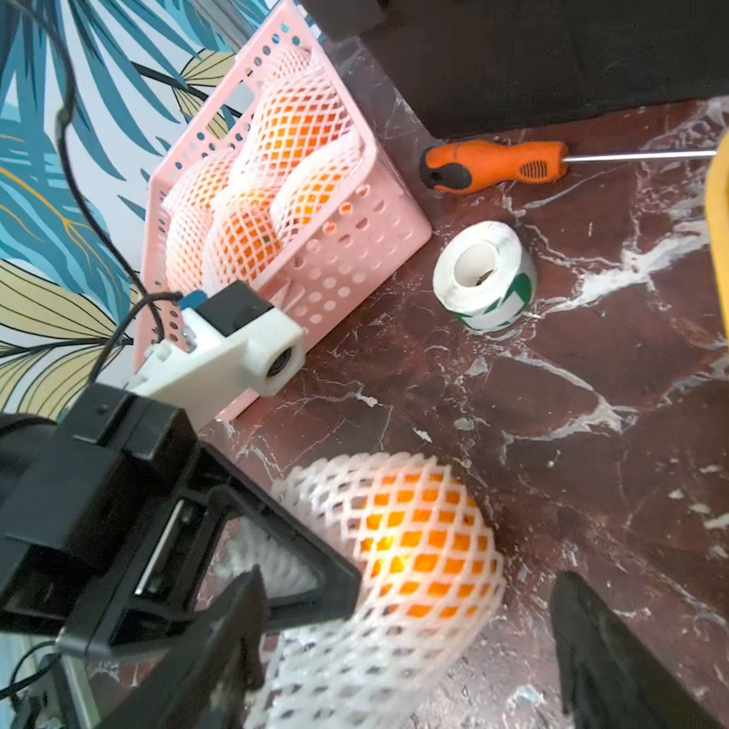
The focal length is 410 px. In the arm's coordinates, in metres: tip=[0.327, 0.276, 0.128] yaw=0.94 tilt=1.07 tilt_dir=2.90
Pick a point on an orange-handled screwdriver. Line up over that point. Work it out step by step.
Orange-handled screwdriver: at (494, 165)
Spot straight below the gripper: (555, 595)
Offset right in the picture: about 0.007 m, after correcting for the viewing angle (in raw pixels, the point is left of the landing spot)
Offset up in the picture: about 0.222 m
Picture right, in the arm's axes = (cos(yaw), sin(yaw)) = (cos(0.94), sin(0.94)) = (0.590, 0.808)
Picture up, in the arm's axes = (-sin(yaw), cos(yaw)) = (-0.808, 0.590)
Move = offset right * picture right + offset up * picture up = 0.007 * (0.590, 0.808) + 0.222 * (-0.808, 0.590) = (-0.175, 0.137) m
Target = tip + move = (0.327, 0.276) + (-0.175, 0.137) = (0.152, 0.413) m
Length of the move = sqrt((-0.175)^2 + 0.137^2) = 0.222 m
Lined up to begin with (within 0.02 m)? 0.222 >= 0.02, so no
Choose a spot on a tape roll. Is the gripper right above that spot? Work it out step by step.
Tape roll: at (485, 274)
Spot straight below the gripper: (555, 595)
Offset right in the picture: about -0.008 m
Offset up in the picture: about 0.149 m
Picture right, in the arm's axes = (cos(yaw), sin(yaw)) = (cos(0.94), sin(0.94)) = (0.590, 0.808)
Picture up, in the arm's axes = (-sin(yaw), cos(yaw)) = (-0.808, 0.590)
Move = offset right * picture right + offset up * picture up = -0.008 * (0.590, 0.808) + 0.149 * (-0.808, 0.590) = (-0.125, 0.081) m
Target = tip + move = (0.327, 0.276) + (-0.125, 0.081) = (0.202, 0.357) m
Length of the move = sqrt((-0.125)^2 + 0.081^2) = 0.149 m
Lined up (within 0.02 m)? 0.149 >= 0.02, so no
